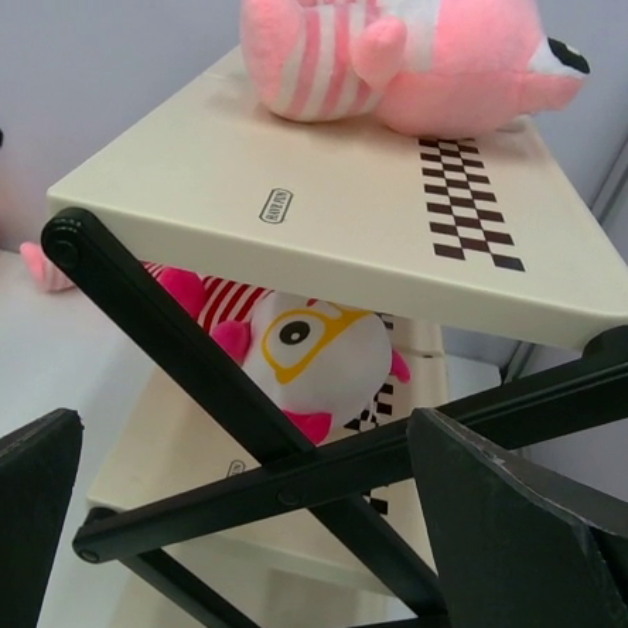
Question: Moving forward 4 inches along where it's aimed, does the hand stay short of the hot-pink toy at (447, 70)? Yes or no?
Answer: yes

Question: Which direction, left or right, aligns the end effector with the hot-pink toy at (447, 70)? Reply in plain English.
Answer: Hmm, right.

